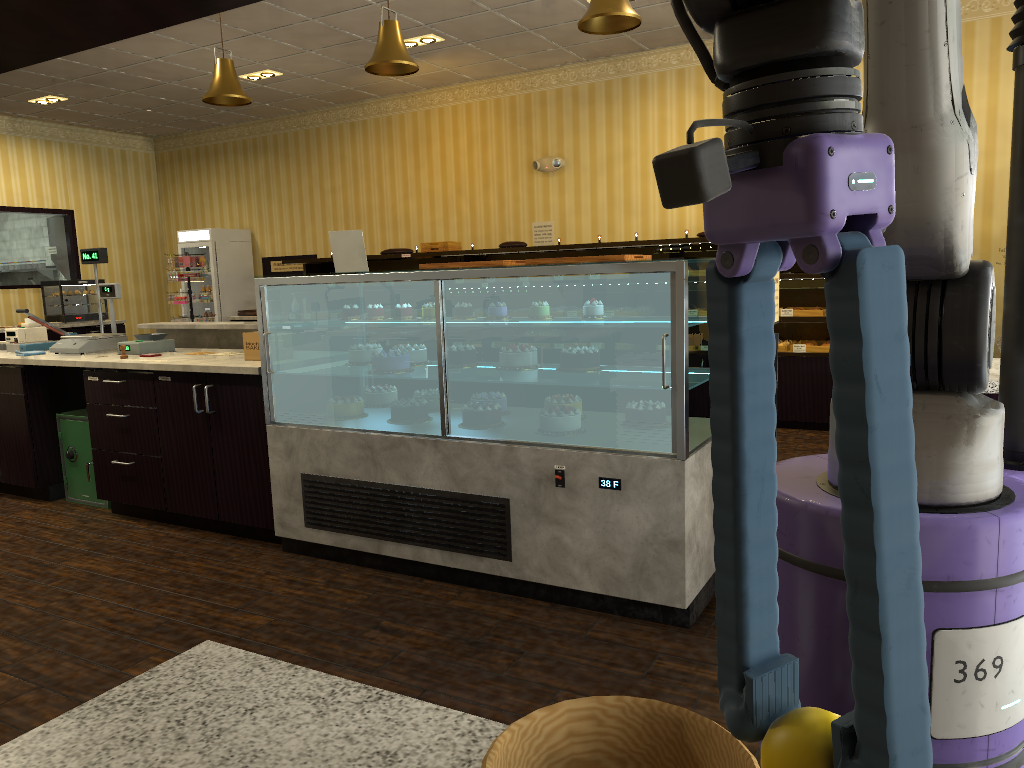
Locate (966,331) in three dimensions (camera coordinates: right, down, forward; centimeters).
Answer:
(44.2, -5.1, 76.5)

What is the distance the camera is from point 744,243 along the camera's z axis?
1.294 feet

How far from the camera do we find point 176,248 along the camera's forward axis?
10.58 metres

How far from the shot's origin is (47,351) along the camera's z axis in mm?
5062

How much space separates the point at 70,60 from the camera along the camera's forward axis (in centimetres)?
682.3

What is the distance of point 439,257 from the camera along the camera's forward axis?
8.49 m

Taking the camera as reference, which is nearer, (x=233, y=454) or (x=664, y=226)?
(x=233, y=454)

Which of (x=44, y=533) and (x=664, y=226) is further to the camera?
(x=664, y=226)

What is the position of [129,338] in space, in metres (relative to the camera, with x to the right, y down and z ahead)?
(-5.008, -0.596, 10.307)

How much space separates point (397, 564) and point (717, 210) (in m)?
3.24

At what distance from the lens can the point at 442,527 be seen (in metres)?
3.25

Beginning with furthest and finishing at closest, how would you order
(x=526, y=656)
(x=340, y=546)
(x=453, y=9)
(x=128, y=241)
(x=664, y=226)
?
1. (x=128, y=241)
2. (x=664, y=226)
3. (x=453, y=9)
4. (x=340, y=546)
5. (x=526, y=656)

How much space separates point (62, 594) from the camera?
336.4 cm

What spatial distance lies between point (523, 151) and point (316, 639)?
19.864 feet

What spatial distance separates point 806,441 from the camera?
18.810ft

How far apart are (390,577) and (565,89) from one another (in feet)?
18.55

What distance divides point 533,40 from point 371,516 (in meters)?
4.89

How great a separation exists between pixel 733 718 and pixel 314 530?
3.37 metres

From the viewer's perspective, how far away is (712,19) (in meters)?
0.38

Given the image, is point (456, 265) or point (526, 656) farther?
point (456, 265)

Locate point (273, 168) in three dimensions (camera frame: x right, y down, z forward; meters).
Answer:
(-2.891, -2.612, 9.541)

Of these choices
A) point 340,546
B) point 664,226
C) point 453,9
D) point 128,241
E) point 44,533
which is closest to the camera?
point 340,546

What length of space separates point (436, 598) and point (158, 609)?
3.675 ft
